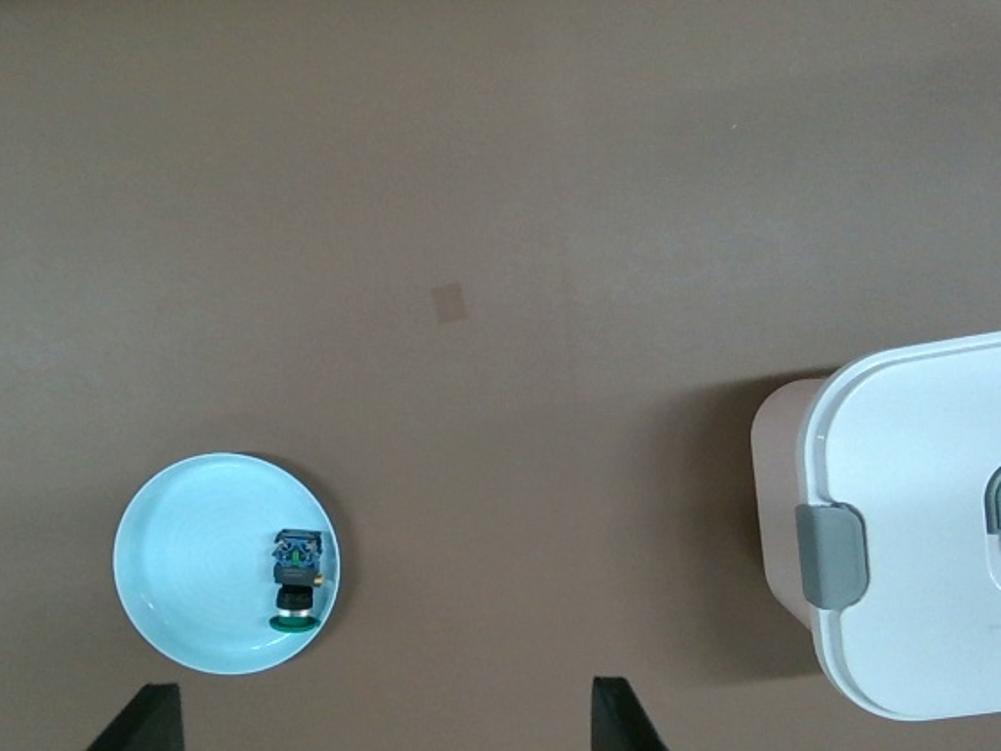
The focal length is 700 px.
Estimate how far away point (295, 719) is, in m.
0.592
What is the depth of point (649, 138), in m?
0.547
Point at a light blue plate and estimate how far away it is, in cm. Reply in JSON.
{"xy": [179, 567], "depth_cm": 57.7}
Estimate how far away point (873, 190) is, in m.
0.550
